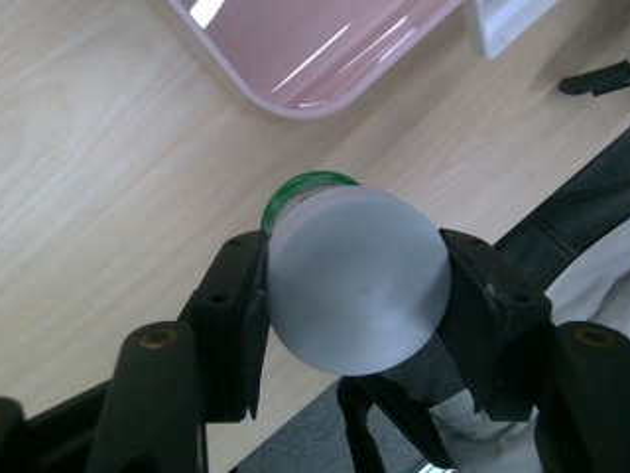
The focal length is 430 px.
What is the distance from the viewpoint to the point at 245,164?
25.9 cm

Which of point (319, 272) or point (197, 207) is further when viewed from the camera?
point (197, 207)

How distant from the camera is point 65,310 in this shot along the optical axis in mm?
256

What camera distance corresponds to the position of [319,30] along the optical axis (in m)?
0.25

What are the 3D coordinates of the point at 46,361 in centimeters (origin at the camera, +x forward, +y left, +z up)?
(26.1, 16.6, -7.7)

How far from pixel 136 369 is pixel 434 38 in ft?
0.88

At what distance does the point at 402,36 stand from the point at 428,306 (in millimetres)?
222

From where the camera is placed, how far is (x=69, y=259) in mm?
250

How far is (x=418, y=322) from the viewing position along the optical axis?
8.8 cm

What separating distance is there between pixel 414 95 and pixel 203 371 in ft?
0.80

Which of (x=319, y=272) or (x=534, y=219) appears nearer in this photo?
(x=319, y=272)

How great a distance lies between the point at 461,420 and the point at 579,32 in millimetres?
369

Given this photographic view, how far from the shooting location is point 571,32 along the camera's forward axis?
286 mm

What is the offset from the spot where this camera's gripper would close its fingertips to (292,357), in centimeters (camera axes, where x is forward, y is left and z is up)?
(18.5, 2.4, -7.7)

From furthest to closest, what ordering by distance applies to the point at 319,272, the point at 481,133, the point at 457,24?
1. the point at 481,133
2. the point at 457,24
3. the point at 319,272

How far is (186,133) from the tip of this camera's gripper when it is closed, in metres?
0.17

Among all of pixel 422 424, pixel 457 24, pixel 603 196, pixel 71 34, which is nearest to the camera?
pixel 71 34

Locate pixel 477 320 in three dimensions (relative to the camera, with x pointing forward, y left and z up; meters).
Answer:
(0.078, -0.030, -0.015)

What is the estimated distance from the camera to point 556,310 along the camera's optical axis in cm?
39.1

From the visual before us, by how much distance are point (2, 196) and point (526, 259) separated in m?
0.41

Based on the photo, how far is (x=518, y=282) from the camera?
0.08 metres

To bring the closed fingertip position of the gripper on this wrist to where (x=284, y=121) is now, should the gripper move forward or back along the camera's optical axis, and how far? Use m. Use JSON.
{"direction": "forward", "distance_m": 0.144}

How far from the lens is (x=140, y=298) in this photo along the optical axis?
0.26m

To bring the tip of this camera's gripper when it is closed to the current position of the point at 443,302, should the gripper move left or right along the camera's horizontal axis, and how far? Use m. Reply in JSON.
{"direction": "right", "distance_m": 0.019}

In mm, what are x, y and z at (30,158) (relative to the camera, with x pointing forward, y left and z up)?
(233, 157, 43)

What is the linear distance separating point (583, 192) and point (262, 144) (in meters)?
0.33

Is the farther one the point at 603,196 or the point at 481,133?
the point at 603,196
